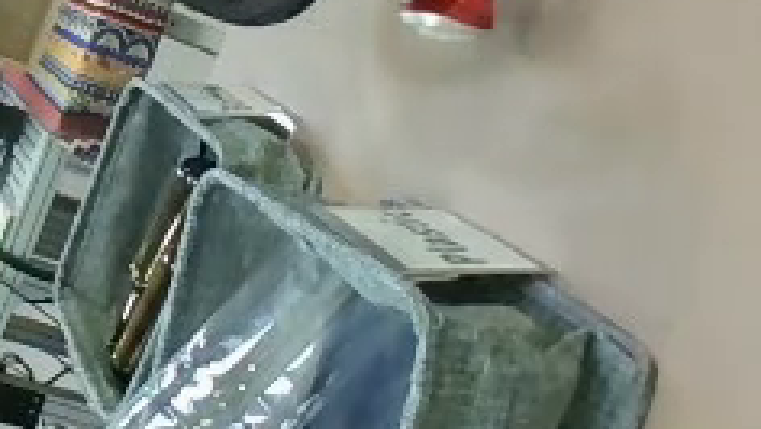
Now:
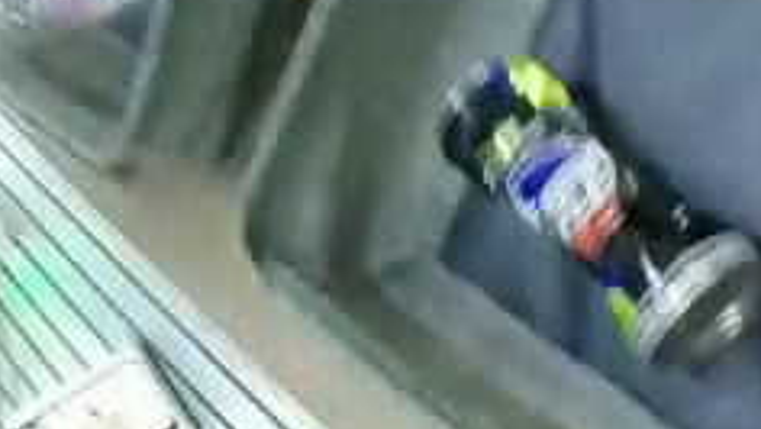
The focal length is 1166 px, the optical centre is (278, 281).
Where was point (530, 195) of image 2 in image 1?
out of view
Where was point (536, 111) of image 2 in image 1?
out of view
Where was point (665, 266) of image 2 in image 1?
out of view
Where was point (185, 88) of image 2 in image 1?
out of view
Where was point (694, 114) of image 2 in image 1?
out of view
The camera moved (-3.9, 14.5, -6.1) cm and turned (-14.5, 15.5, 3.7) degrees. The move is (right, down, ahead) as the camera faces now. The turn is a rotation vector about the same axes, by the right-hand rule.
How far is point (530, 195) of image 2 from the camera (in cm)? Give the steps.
In image 1: out of view, so can't triangulate
Depth by eye ≈ 41.7 cm
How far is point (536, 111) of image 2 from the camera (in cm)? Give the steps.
In image 1: out of view, so can't triangulate
Depth by eye ≈ 42.0 cm
